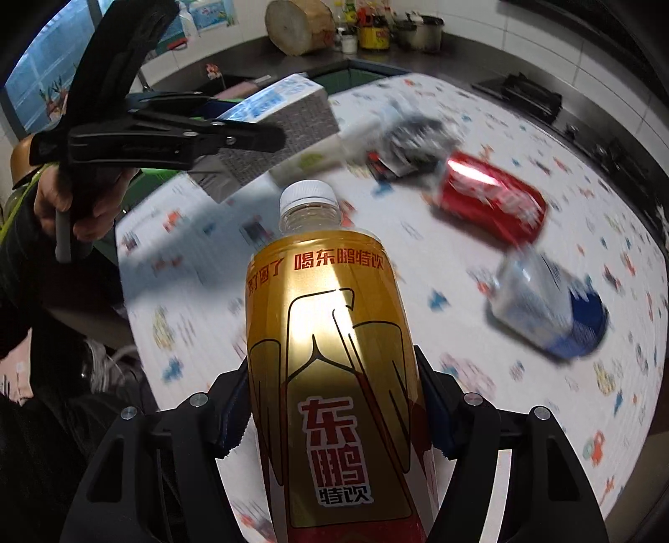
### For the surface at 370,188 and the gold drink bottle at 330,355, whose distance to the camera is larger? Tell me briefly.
The surface at 370,188 is the farther one.

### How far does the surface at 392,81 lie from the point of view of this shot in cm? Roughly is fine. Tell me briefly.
Looks like 45 centimeters.

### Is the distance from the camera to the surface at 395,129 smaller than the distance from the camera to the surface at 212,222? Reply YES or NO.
YES.

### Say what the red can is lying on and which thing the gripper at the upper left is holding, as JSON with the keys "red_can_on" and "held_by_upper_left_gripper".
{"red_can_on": "patterned table", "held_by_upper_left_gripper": "grey box"}

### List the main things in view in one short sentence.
A bottle with a gold label, a red can, a blue and white container, a grey box, a crumpled clear packet and black grippers are seen around a patterned table in a kitchen.

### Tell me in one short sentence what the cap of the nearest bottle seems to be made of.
The cap seems to be made of white plastic.

